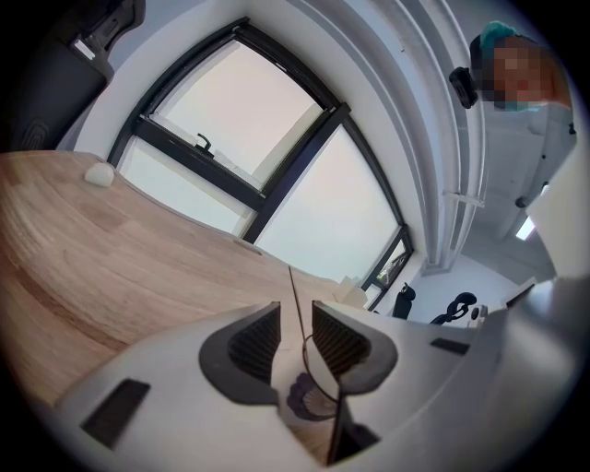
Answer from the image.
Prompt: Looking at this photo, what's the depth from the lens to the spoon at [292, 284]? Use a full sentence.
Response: Along the camera's viewing axis, the spoon at [292, 284] is 437 mm out.

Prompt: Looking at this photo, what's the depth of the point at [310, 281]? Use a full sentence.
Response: From the look of it, the point at [310, 281] is 572 mm from the camera.

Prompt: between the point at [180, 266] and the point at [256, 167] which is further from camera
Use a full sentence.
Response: For the point at [180, 266] versus the point at [256, 167], the deeper object is the point at [256, 167].

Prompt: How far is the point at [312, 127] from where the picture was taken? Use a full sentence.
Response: From the viewpoint of this photo, the point at [312, 127] is 712 mm away.

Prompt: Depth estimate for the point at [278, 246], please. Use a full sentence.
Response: The depth of the point at [278, 246] is 966 mm.

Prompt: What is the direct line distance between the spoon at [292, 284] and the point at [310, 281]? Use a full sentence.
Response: The point at [310, 281] lies at a distance from the spoon at [292, 284] of about 157 mm.

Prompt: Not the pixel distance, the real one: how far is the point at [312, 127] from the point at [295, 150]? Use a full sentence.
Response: The segment joining the point at [312, 127] and the point at [295, 150] has a length of 200 mm.

